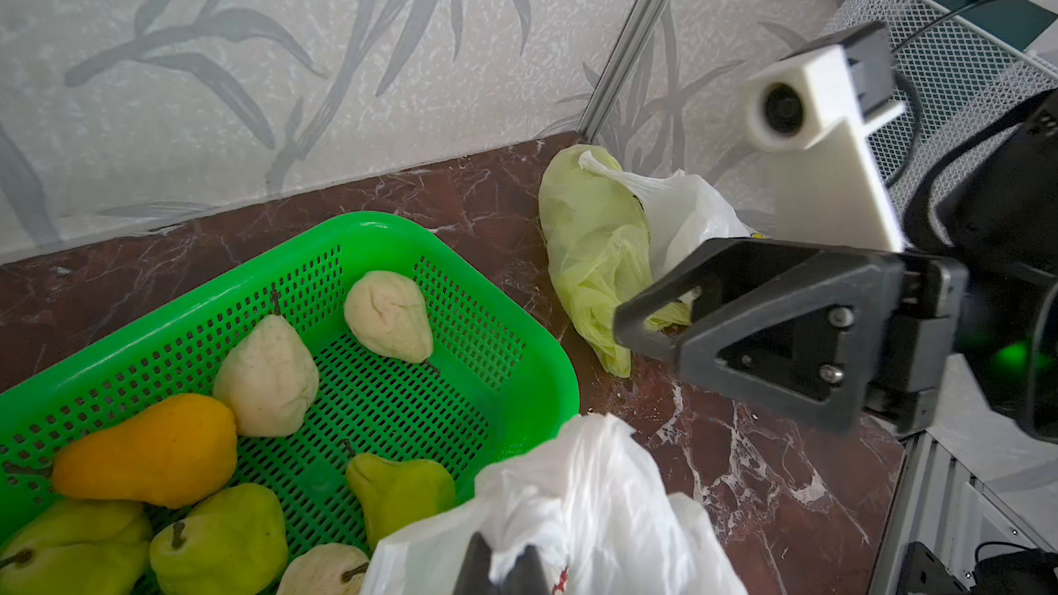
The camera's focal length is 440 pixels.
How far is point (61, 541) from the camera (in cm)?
22.5
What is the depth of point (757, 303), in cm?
16.2
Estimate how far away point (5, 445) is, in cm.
23.8
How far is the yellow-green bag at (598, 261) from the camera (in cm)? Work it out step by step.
Physical span ≈ 12.7 cm
Edge pixels: (549, 270), (649, 252)
Span in pixels = √((649 − 549)² + (270 − 252)²) = 102 px
Depth = focal length × physical span ÷ span in pixels = 440 × 12.7 ÷ 102 = 54.8 cm
